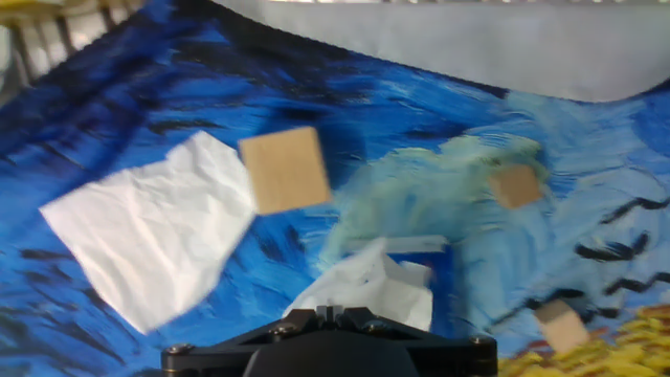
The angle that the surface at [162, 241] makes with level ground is 5°.
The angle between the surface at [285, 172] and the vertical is 88°.
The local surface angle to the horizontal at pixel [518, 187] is 16°.
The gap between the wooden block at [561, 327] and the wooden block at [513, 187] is 10.1 centimetres.
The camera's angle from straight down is 7°.
